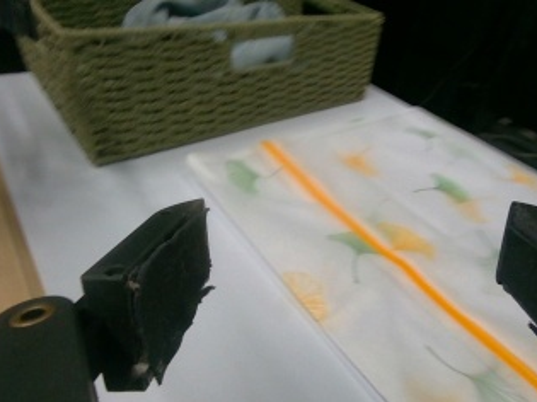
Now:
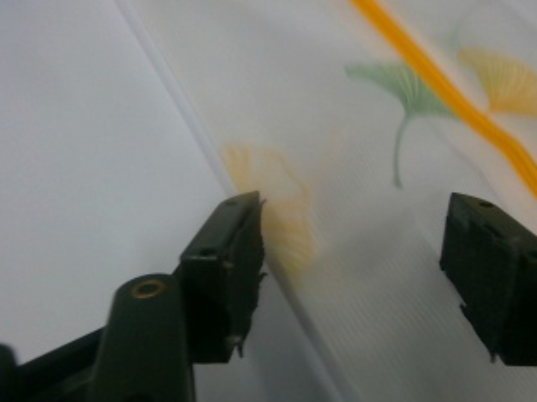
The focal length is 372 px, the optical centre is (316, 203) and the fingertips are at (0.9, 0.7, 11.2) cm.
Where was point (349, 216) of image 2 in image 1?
[338, 296]
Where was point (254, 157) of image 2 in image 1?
[296, 276]
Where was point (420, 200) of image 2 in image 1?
[367, 288]
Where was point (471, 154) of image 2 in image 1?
[387, 268]
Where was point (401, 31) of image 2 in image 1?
[348, 217]
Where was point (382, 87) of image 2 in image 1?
[344, 243]
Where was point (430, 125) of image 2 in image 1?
[367, 258]
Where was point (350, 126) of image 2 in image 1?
[332, 261]
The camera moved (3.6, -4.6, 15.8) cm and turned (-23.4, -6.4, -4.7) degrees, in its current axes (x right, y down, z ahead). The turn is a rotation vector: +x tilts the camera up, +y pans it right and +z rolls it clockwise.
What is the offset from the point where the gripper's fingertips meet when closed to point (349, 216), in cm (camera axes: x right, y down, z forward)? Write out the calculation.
Same point in image 1: (338, 296)
Lens distortion: small
Without the rotation = (338, 296) rotated by (23.4, 6.4, 4.7) degrees = (378, 145)
Parallax in y = 145 - 216 = -71 px
Pixels from centre = 145 - 203 = -58 px
Depth = (focal length * move down - pixels from centre * move ahead) / parallax = (372 * (-4.6) - (-58) * 15.8) / (-71) = (-1711.2 - (-916.4)) / (-71) = -794.8 / (-71) = 11.2 cm
Right of the camera = (x - centre x) * depth / focal length = (349 - 316) * 11.2 / 372 = 1.0 cm
Down from the camera = (y - centre y) * depth / focal length = (216 - 203) * 11.2 / 372 = 0.4 cm
Offset = (right, down, depth) - fingertips = (1.0, 0.4, 11.2) - (0.9, 0.7, 11.2) = (0.1, -0.3, 0.0) cm
Would closing now pinch that exact spot? yes
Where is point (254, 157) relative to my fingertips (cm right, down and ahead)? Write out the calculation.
Same point in image 1: (296, 276)
Lens distortion: small
Without the rotation = (296, 276) rotated by (23.4, 6.4, 4.7) degrees = (339, 122)
Parallax in x = 339 - 254 = 85 px
Pixels from centre = 339 - 316 = 23 px
Depth = (focal length * move right - pixels from centre * move ahead) / parallax = (372 * 3.6 - 23 * 15.8) / 85 = (1339.2 - 363.4) / 85 = 975.8 / 85 = 11.5 cm
Right of the camera = (x - centre x) * depth / focal length = (254 - 316) * 11.5 / 372 = -1.9 cm
Down from the camera = (y - centre y) * depth / focal length = (157 - 203) * 11.5 / 372 = -1.4 cm
Offset = (right, down, depth) - fingertips = (-1.9, -1.4, 11.5) - (0.9, 0.7, 11.2) = (-2.8, -2.1, 0.3) cm
Would closing now pinch that exact spot? no
